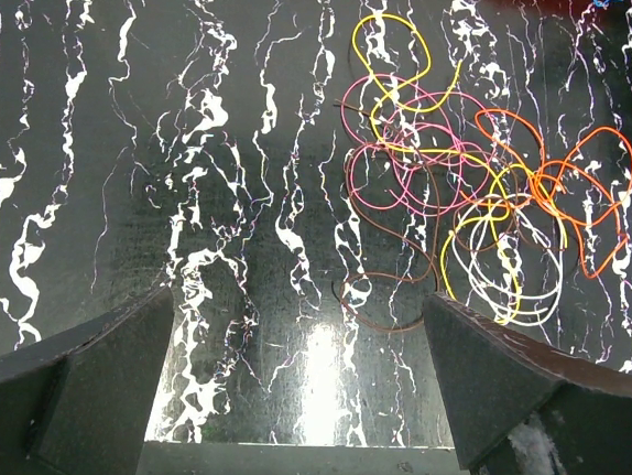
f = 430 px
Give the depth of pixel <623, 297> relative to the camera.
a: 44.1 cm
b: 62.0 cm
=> a: 44.1 cm
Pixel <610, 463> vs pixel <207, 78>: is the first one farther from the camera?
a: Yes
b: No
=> b: No
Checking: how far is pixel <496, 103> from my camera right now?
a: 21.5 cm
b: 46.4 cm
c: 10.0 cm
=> b: 46.4 cm
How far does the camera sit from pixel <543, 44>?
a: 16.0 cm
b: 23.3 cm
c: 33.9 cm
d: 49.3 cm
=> d: 49.3 cm
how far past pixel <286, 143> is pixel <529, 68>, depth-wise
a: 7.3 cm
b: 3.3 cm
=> a: 7.3 cm
